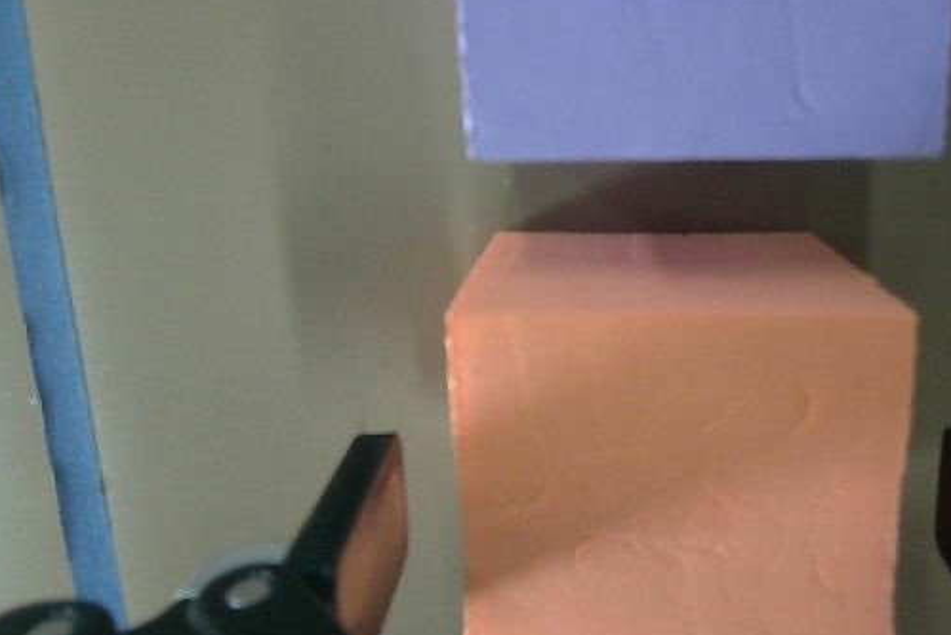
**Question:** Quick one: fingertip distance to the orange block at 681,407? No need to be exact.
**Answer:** approx 4 centimeters

